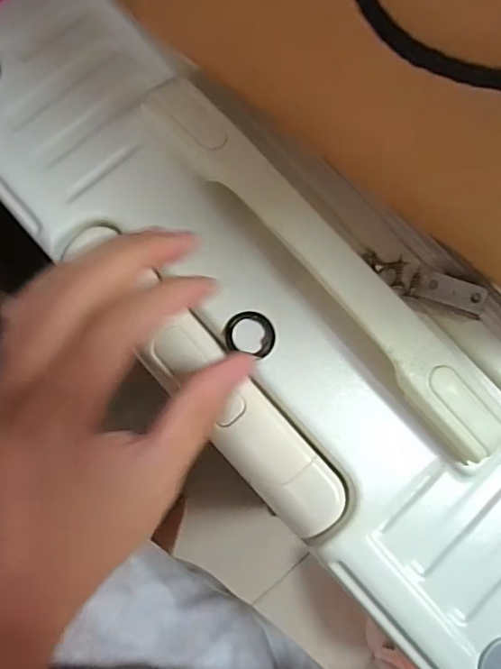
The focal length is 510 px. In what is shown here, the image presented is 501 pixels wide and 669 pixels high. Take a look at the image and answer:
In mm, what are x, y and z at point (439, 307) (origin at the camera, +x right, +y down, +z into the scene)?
(86, -12, 235)

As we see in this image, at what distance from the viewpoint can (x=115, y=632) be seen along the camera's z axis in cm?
33.8

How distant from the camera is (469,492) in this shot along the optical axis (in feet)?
0.74

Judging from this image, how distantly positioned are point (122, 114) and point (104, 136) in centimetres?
1.4

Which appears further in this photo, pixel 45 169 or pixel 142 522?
pixel 45 169

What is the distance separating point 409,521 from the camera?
0.725ft

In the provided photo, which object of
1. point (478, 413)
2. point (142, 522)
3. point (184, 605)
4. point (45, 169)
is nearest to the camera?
point (142, 522)

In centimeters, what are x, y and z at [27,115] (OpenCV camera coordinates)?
(-10.7, -10.5, 24.6)

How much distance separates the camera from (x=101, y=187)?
0.24 m

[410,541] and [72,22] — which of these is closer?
[410,541]

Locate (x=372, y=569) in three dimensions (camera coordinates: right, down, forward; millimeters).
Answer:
(52, 100, 218)

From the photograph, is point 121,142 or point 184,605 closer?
point 121,142

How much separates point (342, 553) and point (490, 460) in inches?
3.05

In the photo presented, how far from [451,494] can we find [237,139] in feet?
0.60

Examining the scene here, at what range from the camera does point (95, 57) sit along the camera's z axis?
25.3cm

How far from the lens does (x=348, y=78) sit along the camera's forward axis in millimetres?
224

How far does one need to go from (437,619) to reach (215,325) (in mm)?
157

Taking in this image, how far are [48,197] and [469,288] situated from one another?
0.20m

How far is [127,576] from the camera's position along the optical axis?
0.36 metres

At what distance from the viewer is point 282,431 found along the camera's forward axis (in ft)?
0.76

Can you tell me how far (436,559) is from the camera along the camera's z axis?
0.718 ft

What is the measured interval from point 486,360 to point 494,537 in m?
0.08

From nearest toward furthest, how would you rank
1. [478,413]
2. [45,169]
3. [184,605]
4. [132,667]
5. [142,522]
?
[142,522] → [478,413] → [45,169] → [132,667] → [184,605]
